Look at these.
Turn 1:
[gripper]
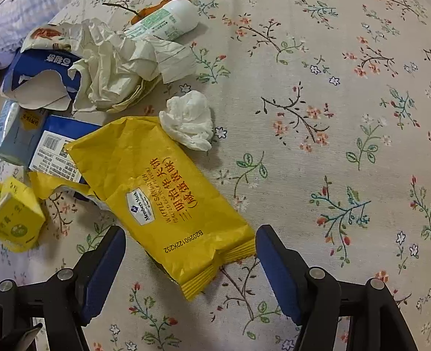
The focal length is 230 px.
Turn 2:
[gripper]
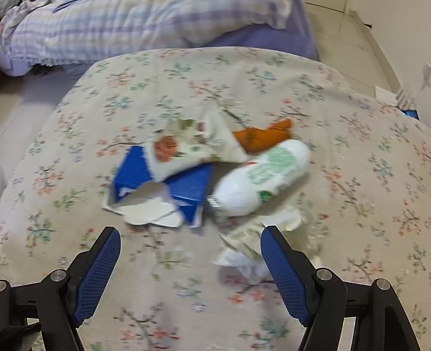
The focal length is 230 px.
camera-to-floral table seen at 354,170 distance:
9 inches
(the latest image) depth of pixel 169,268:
7 inches
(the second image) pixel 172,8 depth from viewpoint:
13 inches
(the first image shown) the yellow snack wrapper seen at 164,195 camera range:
5 inches
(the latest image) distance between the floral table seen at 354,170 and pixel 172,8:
16 inches
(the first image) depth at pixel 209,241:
5 inches
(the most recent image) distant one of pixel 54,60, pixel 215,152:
pixel 54,60
